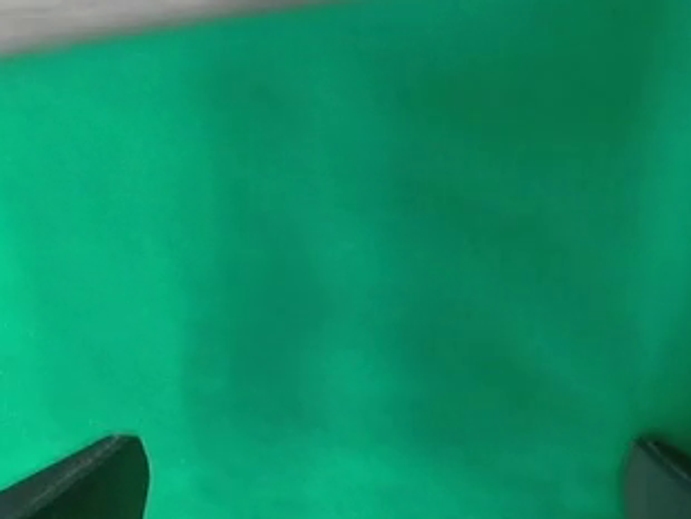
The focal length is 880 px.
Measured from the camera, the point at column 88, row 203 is 17 cm away.
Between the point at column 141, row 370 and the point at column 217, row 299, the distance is 3 cm.
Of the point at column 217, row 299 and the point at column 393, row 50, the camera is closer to the point at column 393, row 50.
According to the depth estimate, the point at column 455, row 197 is 15 cm from the camera.
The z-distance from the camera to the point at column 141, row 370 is 18 cm.
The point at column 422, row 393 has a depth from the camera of 16 cm.
